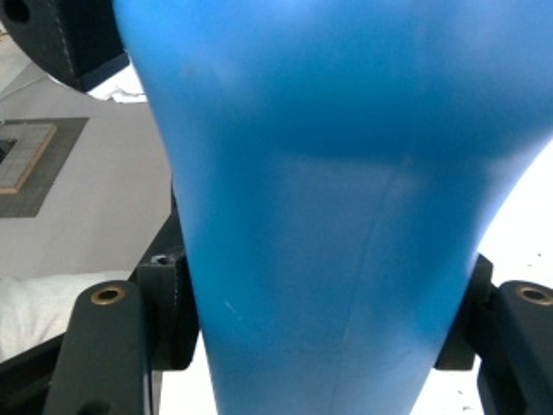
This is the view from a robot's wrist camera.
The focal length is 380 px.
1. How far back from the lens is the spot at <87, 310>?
Estimated at 6.5 centimeters.
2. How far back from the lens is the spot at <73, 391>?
Estimated at 4.7 centimeters.
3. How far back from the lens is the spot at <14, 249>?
Estimated at 117.6 centimeters.
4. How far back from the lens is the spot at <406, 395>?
Estimated at 8.2 centimeters.
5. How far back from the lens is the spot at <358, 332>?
Estimated at 6.3 centimeters.
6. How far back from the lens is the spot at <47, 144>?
Estimated at 157.0 centimeters.
